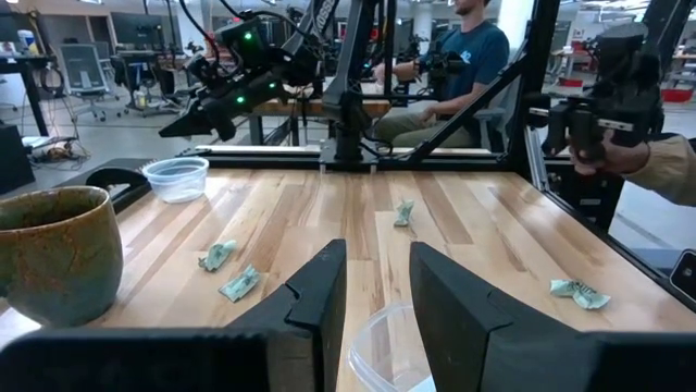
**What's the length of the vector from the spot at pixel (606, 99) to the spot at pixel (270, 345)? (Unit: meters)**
0.558 m

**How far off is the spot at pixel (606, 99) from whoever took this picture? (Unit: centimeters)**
45.4 cm

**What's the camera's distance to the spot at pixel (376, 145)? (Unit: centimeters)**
80.3 cm

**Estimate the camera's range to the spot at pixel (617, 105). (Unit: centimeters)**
44.9 cm

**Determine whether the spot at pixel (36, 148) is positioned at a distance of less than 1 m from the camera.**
No

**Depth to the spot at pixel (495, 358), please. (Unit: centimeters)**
5.7 cm

